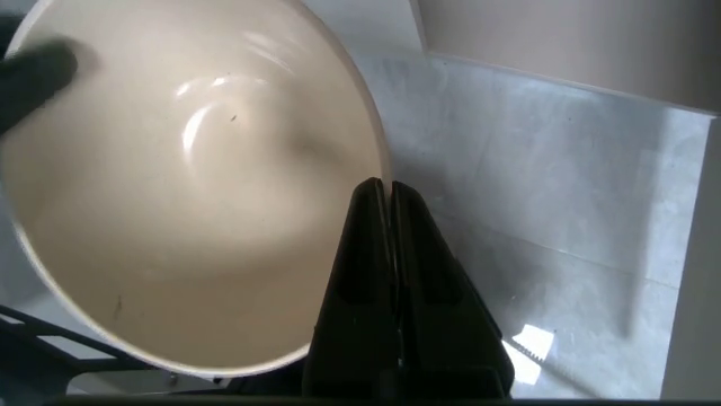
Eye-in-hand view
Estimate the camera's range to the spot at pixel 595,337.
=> Along the camera's viewing axis, the spot at pixel 595,337 is 64.2cm out.
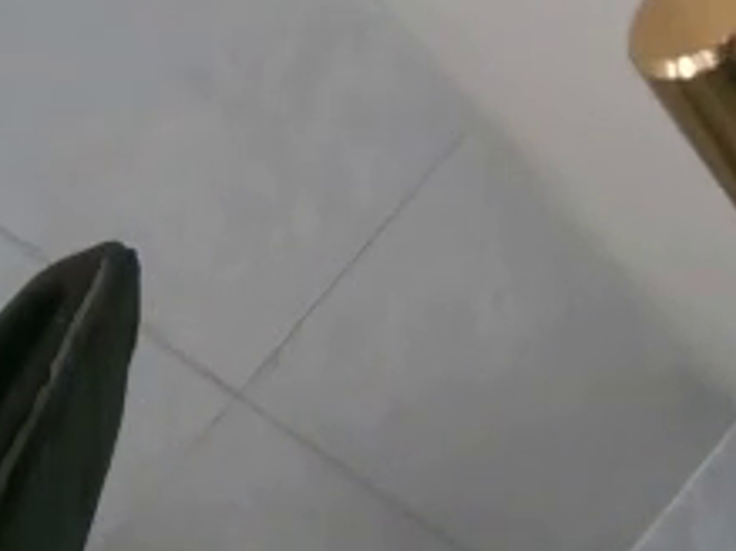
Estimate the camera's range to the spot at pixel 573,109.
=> Along the camera's viewing axis, the spot at pixel 573,109 is 47.6cm out.
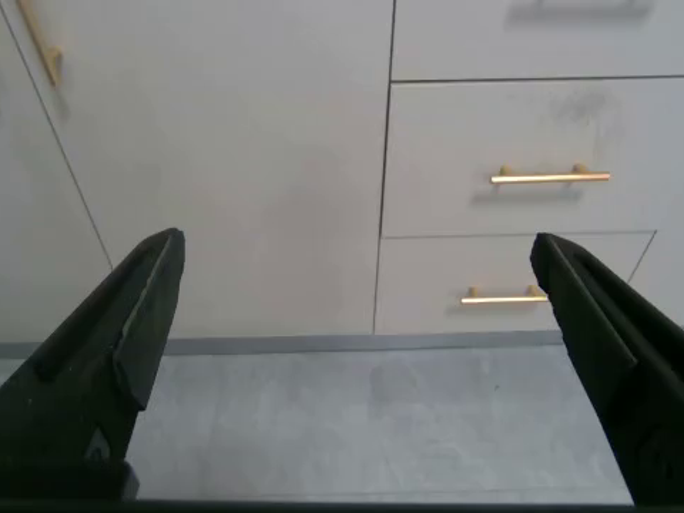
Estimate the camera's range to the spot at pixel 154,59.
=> Along the camera's viewing axis, the spot at pixel 154,59 is 51.8cm out.
